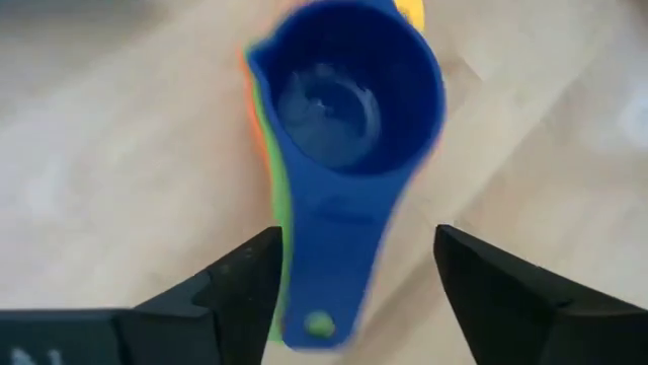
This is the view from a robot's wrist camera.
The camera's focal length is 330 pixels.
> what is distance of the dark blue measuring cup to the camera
The image puts the dark blue measuring cup at a depth of 6.4 inches.
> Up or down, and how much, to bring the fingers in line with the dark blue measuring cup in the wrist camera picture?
In the wrist camera image, the vertical offset of the dark blue measuring cup from the gripper's pointing line is 2.2 inches up.
